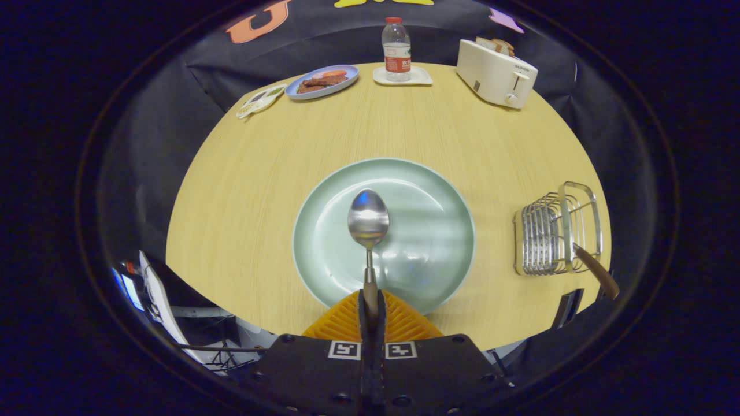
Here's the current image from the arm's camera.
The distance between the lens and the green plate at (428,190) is 0.22 m.
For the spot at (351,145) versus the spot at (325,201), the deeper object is the spot at (351,145).
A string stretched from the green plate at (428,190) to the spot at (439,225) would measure 0.05 m.
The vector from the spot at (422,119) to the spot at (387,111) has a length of 0.07 m.
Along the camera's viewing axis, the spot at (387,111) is 0.30 m out.
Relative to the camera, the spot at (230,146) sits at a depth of 0.33 m.
